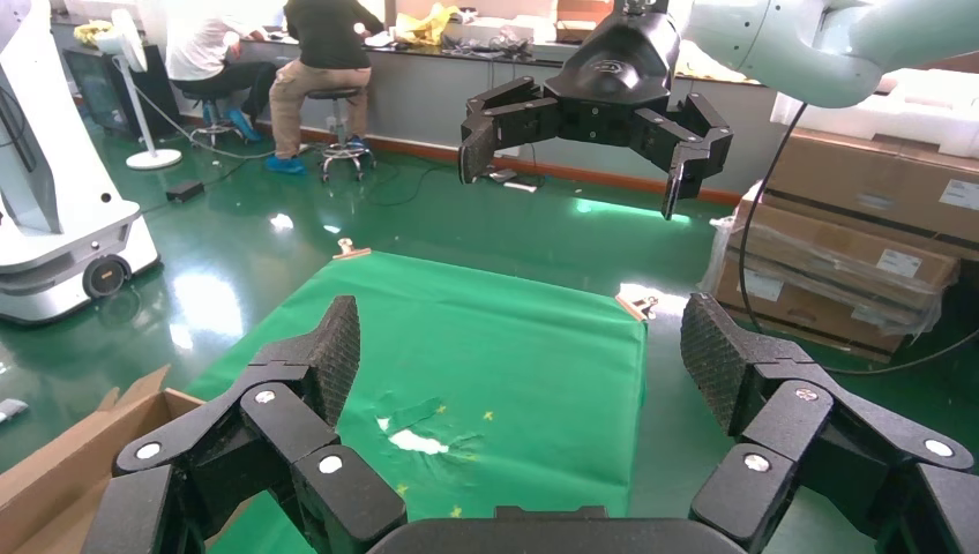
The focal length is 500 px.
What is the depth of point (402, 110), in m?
3.535
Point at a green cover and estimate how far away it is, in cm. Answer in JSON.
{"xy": [505, 357], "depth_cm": 73.7}
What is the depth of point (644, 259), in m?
2.516
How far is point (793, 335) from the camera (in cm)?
187.4
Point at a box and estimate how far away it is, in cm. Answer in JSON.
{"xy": [891, 189], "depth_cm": 150.9}
